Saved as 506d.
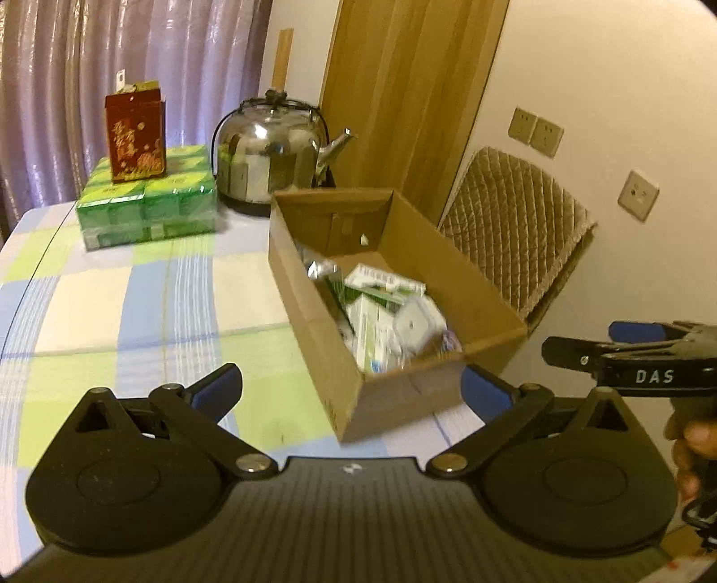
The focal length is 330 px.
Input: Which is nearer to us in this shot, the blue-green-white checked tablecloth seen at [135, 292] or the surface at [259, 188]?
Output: Of the blue-green-white checked tablecloth seen at [135, 292] and the surface at [259, 188], the camera is closer to the blue-green-white checked tablecloth seen at [135, 292].
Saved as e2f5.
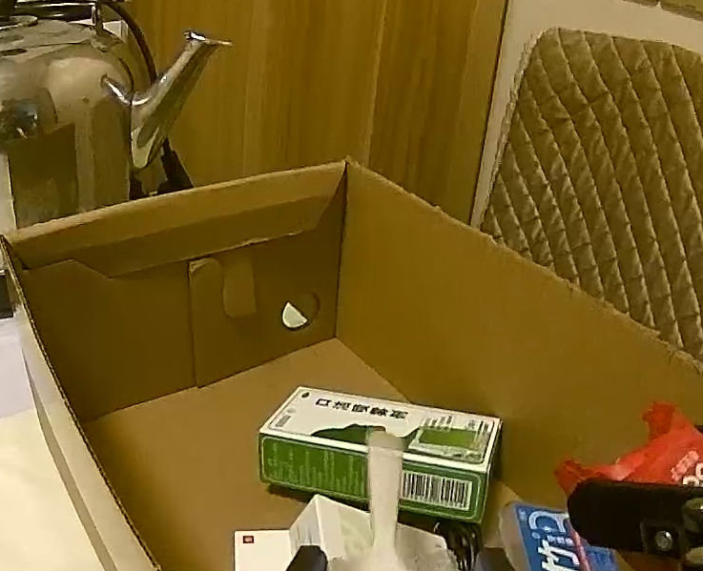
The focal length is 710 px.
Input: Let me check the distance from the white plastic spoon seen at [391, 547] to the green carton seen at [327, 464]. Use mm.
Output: Going straight from the white plastic spoon seen at [391, 547] to the green carton seen at [327, 464] covers 183 millimeters.
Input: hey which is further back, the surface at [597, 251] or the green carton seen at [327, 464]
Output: Of the surface at [597, 251] and the green carton seen at [327, 464], the one sitting further away is the surface at [597, 251].
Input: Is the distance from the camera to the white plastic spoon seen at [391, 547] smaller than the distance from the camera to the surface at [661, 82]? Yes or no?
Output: yes
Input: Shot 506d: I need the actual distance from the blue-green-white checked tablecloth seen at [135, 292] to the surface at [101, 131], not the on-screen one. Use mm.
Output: The 3D distance between the blue-green-white checked tablecloth seen at [135, 292] and the surface at [101, 131] comes to 1220 millimeters.
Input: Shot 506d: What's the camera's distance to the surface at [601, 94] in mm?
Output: Measured from the camera, the surface at [601, 94] is 521 millimeters away.
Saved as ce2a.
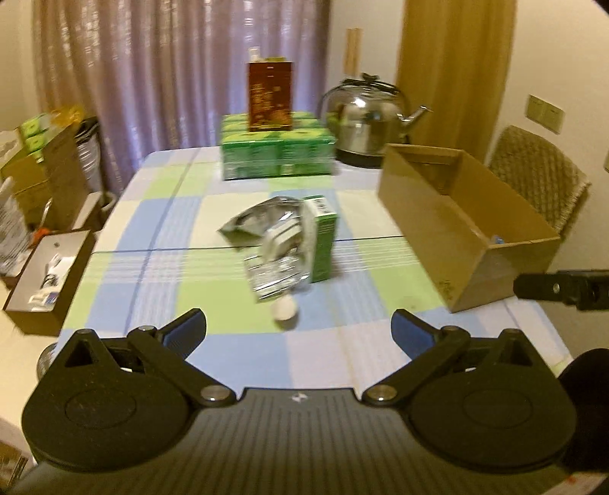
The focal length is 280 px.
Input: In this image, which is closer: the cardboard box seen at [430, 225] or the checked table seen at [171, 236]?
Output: Checking the cardboard box seen at [430, 225] against the checked table seen at [171, 236], the one with less depth is the cardboard box.
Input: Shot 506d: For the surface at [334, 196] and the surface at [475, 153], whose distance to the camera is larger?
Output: Of the surface at [334, 196] and the surface at [475, 153], the one with the larger depth is the surface at [475, 153].
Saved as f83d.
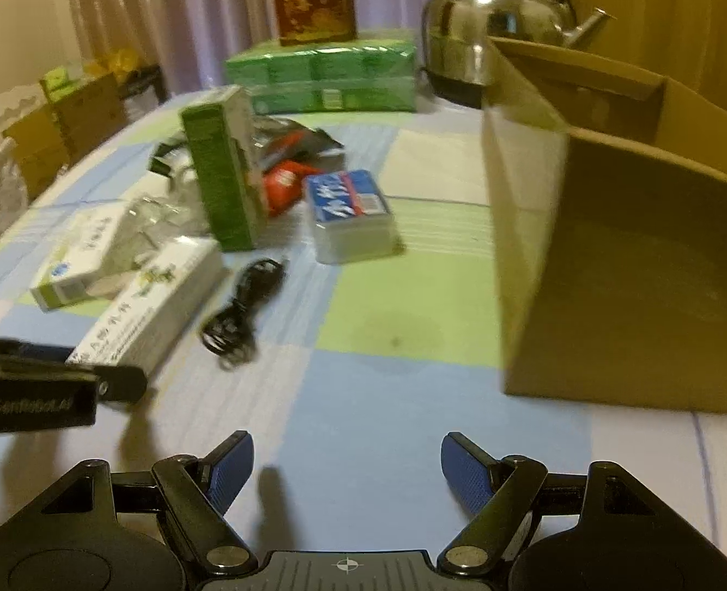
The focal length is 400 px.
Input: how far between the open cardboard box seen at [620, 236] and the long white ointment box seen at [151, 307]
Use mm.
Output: From the open cardboard box seen at [620, 236] to the long white ointment box seen at [151, 307] it is 228 millimeters.
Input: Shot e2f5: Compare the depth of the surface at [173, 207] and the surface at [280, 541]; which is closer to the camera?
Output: Of the surface at [173, 207] and the surface at [280, 541], nearest the camera position is the surface at [280, 541].
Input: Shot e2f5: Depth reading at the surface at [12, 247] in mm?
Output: The surface at [12, 247] is at a depth of 327 millimeters.
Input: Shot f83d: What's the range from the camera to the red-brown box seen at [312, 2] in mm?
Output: The distance from the camera to the red-brown box seen at [312, 2] is 462 millimeters.
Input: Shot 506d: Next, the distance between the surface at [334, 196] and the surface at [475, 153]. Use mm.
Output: A straight line from the surface at [334, 196] to the surface at [475, 153] would be 653 millimeters long.
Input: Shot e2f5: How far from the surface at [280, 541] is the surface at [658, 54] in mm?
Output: The surface at [658, 54] and the surface at [280, 541] are 634 millimeters apart.
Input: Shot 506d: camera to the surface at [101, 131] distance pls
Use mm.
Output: Seen from the camera, the surface at [101, 131] lies at a depth of 1056 millimeters.
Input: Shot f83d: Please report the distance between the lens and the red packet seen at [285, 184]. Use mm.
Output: The camera is separated from the red packet seen at [285, 184] by 330 millimeters.
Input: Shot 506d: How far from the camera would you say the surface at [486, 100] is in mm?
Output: The surface at [486, 100] is at a depth of 845 millimeters.
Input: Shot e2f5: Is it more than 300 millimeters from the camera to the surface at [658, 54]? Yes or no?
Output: yes
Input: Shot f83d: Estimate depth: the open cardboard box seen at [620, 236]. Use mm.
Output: The camera sees the open cardboard box seen at [620, 236] at a depth of 119 millimeters.
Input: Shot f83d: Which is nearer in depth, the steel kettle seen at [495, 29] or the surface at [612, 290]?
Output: Between the surface at [612, 290] and the steel kettle seen at [495, 29], the nearer to the camera turns out to be the surface at [612, 290].
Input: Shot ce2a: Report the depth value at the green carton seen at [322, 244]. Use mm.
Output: The green carton seen at [322, 244] is at a depth of 371 millimeters.
